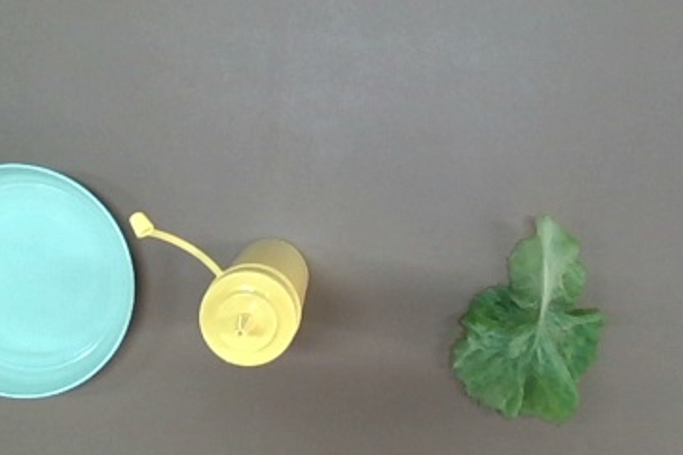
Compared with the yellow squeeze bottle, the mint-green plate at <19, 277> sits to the left in the photo.
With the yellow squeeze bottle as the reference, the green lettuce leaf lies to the right in the picture.
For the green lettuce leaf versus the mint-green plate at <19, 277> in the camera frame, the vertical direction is down.
